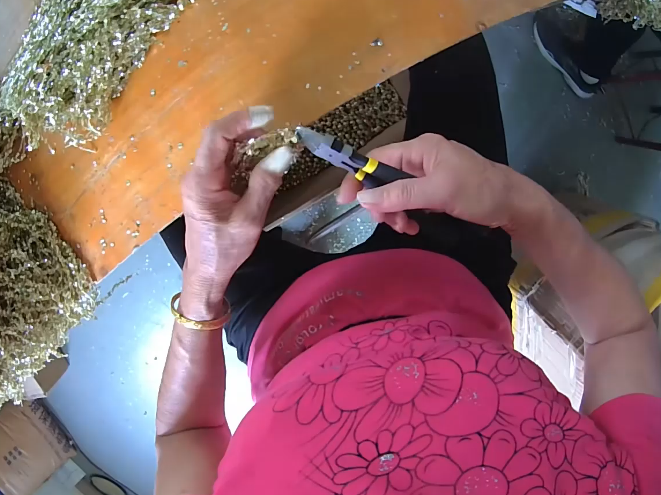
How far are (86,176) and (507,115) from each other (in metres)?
0.96

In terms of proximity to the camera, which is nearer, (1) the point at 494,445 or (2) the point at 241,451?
(1) the point at 494,445

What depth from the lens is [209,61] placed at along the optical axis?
0.915 feet

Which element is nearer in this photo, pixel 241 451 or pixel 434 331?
pixel 241 451

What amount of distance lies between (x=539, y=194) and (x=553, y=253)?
2.47 inches

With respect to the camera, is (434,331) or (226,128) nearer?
(226,128)

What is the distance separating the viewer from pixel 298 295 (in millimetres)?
379

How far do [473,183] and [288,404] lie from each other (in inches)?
7.03

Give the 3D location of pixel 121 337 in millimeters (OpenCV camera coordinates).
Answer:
(-732, 312, 1072)

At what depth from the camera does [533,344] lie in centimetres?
55.0

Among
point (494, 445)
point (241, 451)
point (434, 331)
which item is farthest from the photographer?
point (434, 331)

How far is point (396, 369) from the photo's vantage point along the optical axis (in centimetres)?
20.6

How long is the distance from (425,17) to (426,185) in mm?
179

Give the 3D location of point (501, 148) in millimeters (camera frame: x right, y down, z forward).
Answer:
(226, -132, 418)

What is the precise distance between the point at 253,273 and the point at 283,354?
0.484ft

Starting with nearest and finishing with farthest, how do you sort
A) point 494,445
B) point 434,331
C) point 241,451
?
point 494,445 → point 241,451 → point 434,331

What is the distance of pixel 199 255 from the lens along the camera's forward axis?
0.25 m

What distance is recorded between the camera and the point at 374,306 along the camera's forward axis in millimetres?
326

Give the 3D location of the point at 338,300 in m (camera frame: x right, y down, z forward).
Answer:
(0.008, 0.050, 0.335)

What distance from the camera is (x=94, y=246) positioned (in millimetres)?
335

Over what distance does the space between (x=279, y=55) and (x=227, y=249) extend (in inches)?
7.03

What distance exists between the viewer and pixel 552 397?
7.05 inches

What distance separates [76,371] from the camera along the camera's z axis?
43.91 inches
